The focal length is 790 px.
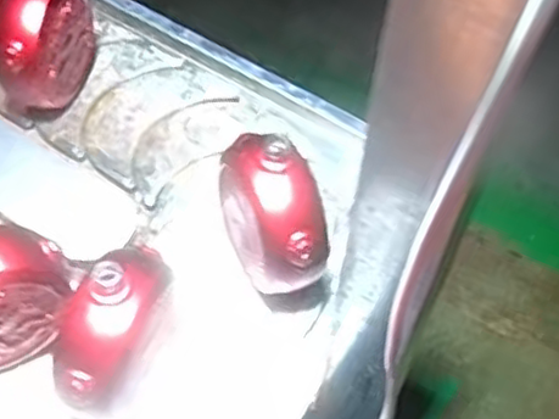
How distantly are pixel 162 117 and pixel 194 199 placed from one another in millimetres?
121

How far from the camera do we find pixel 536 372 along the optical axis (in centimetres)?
144.6

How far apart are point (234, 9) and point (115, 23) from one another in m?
1.161

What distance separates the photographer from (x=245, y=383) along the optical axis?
0.689 m

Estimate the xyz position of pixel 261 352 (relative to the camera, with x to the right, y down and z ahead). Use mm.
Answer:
(-16, 127, 699)

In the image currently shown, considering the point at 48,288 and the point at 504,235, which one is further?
the point at 504,235

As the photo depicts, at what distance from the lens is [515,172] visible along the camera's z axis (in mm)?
1673

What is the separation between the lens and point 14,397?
67.6 cm

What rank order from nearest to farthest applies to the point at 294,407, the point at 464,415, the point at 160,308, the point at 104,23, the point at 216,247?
the point at 160,308, the point at 294,407, the point at 216,247, the point at 104,23, the point at 464,415

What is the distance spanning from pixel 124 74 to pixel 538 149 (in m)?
1.057

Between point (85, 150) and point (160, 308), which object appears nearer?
point (160, 308)

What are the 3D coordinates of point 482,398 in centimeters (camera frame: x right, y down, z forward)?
(36.3, 33.9, 141.4)

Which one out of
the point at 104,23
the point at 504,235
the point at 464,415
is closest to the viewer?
the point at 104,23

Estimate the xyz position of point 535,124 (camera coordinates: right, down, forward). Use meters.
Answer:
(0.533, -0.175, 1.693)

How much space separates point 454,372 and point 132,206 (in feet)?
2.783

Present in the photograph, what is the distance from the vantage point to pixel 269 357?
69.7 cm

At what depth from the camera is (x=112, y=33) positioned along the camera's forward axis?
941 millimetres

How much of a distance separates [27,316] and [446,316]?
3.320 ft

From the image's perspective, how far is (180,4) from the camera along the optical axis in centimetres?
206.2

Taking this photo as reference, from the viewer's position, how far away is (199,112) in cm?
87.7

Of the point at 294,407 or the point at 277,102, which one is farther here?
the point at 277,102

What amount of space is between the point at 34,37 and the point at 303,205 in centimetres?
33.5

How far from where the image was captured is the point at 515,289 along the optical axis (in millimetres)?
1550
